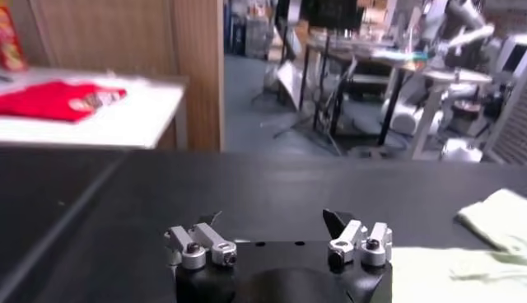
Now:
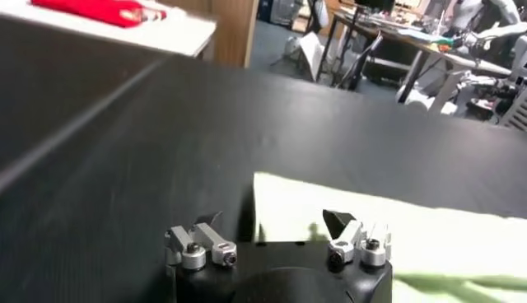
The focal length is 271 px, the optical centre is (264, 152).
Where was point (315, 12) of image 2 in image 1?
[288, 43]
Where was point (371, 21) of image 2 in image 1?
[343, 46]
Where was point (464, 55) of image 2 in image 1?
[441, 69]
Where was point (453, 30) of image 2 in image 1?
[423, 41]
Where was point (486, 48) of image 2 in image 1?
[458, 53]
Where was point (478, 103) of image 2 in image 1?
[461, 105]
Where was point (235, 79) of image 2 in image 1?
[203, 173]
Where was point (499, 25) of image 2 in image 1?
[465, 29]
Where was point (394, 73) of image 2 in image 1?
[375, 88]
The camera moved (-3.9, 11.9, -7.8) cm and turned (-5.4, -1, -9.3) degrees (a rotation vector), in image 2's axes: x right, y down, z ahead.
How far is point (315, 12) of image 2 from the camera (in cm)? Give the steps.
Match in image 1: (288, 43)
Lens distortion: small
Without the rotation = (288, 43) rotated by (5.4, 1, 9.3) degrees = (314, 18)
Parallax in y = 18 - 12 = 6 px, too small to triangulate
Depth by eye ≈ 349.7 cm
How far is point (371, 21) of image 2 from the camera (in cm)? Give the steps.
Match in image 1: (343, 46)
Lens distortion: small
Without the rotation = (343, 46) rotated by (5.4, 1, 9.3) degrees = (370, 30)
Parallax in y = 30 - 21 = 9 px, too small to triangulate
Depth by eye ≈ 256.9 cm
